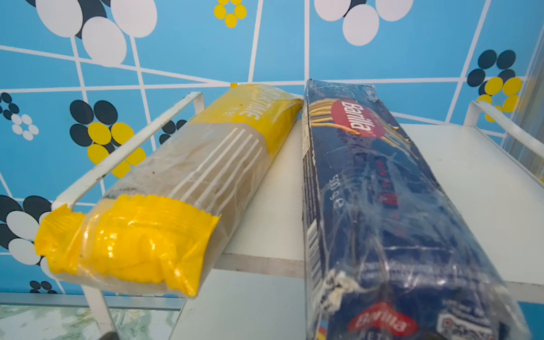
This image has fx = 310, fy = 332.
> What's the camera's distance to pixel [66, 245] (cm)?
approx. 13.2 cm
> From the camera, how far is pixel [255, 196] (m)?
approx. 0.202 m
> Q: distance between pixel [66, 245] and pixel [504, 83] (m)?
approx. 0.466 m
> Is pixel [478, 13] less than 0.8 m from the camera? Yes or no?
yes
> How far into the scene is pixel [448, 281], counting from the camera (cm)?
approx. 9.7 cm
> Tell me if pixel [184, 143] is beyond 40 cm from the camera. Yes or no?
no
